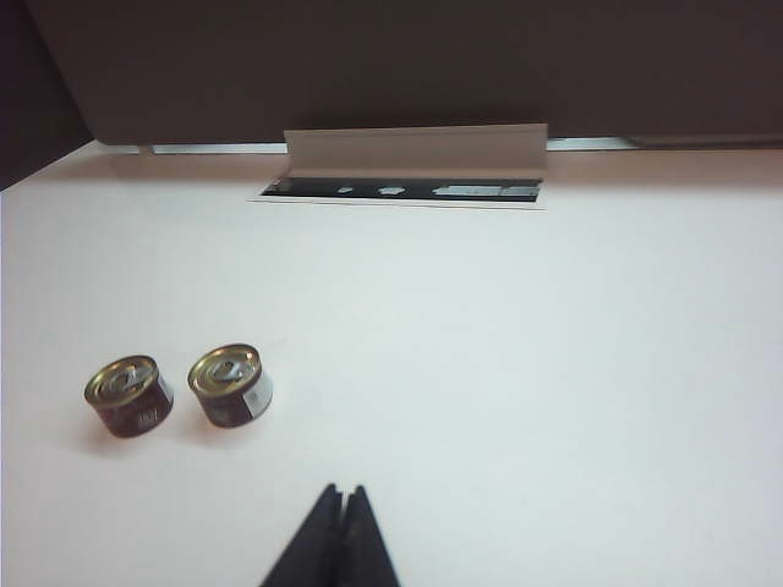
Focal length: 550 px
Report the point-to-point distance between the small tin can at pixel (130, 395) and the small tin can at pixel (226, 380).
7.4 cm
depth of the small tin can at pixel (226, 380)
41.4 cm
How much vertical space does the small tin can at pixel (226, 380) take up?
3.7 cm
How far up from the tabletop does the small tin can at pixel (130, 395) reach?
3.7 cm
